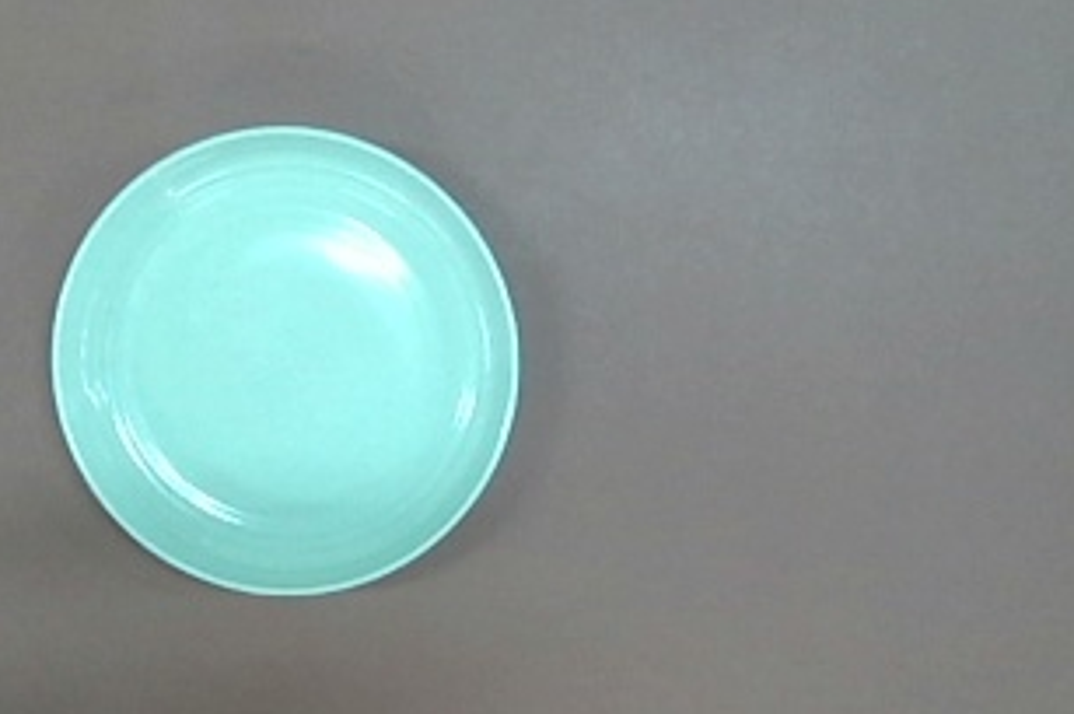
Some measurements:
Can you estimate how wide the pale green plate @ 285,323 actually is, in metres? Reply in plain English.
That'd be about 0.197 metres.
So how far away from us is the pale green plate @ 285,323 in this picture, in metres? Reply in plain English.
Maybe 0.595 metres.
